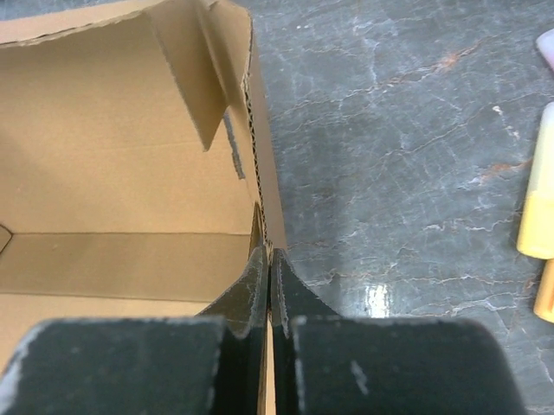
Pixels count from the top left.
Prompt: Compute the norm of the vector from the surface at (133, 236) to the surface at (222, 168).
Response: approximately 12.3 cm

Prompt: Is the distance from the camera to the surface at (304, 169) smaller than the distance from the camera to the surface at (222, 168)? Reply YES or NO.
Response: NO

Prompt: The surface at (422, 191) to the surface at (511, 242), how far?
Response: approximately 7.3 cm

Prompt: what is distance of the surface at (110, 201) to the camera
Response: approximately 27.1 cm

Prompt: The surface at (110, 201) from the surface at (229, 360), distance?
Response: approximately 26.6 cm

